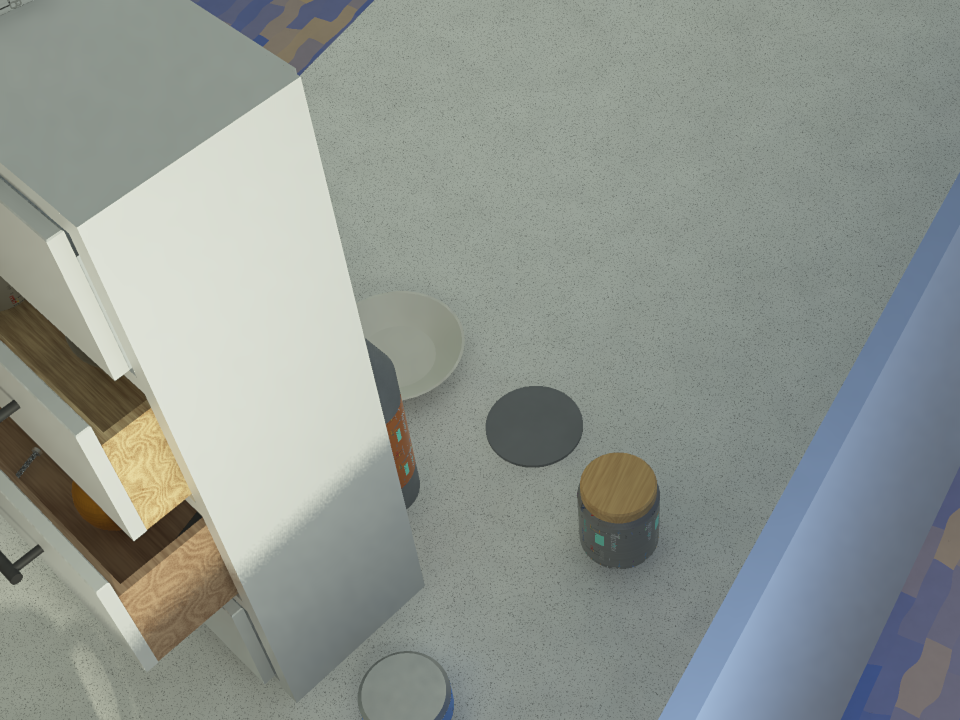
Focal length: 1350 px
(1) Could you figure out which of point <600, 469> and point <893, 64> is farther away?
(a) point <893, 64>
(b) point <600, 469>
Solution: a
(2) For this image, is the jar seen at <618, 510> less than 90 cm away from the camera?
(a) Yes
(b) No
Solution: b
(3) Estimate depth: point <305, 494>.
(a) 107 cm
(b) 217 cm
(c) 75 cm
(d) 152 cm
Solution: a
